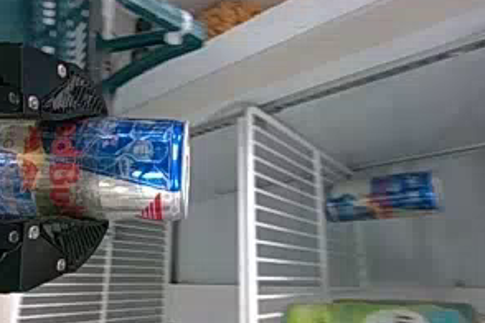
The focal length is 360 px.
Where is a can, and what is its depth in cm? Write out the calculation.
Pixel: (403, 195)
Edge pixels: (381, 177), (386, 218)
Span in pixels = sqrt((386 - 381)^2 + (218 - 177)^2) = 41 px
Actual span: about 5.0 cm
Depth = focal length * actual span / span in pixels = 360 * 5.0 / 41 = 43.9 cm
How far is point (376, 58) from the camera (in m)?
0.307
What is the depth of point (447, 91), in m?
0.356
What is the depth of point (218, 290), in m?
0.738
